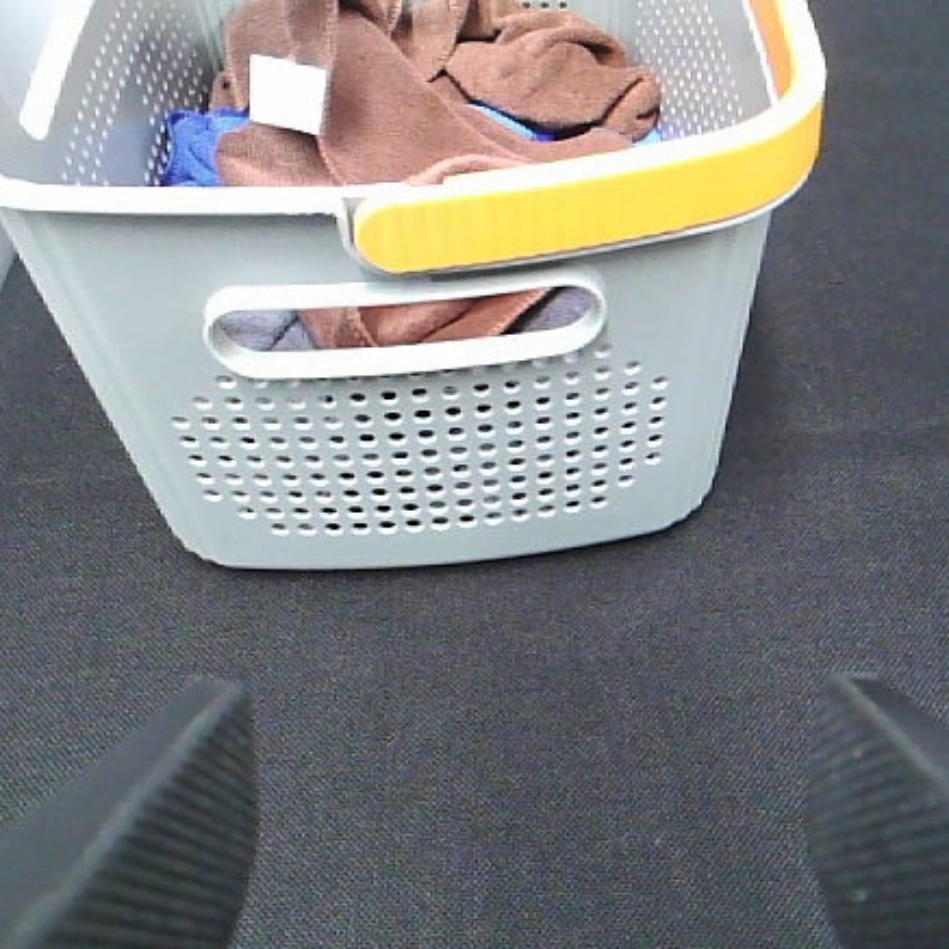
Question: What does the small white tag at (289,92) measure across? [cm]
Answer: It measures about 3.3 centimeters.

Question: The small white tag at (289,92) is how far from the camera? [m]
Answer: I'd say 0.448 meters.

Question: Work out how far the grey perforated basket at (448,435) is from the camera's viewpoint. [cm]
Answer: Roughly 37.2 centimeters.

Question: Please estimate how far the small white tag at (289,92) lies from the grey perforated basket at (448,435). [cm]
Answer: Roughly 17.9 centimeters in a straight line.

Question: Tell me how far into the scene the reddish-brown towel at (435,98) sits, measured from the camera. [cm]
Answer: Its depth is about 50.1 centimeters.

